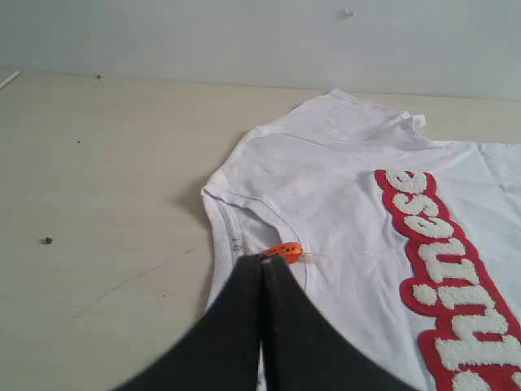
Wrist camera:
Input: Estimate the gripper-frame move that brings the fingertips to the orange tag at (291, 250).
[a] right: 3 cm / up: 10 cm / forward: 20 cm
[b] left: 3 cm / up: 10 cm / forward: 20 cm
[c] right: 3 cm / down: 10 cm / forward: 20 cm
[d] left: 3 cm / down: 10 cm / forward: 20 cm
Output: [c] right: 3 cm / down: 10 cm / forward: 20 cm
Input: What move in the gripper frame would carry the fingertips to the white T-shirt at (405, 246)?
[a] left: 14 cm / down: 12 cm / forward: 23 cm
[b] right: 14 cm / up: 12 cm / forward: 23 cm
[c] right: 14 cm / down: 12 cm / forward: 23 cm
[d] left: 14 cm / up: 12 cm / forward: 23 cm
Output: [c] right: 14 cm / down: 12 cm / forward: 23 cm
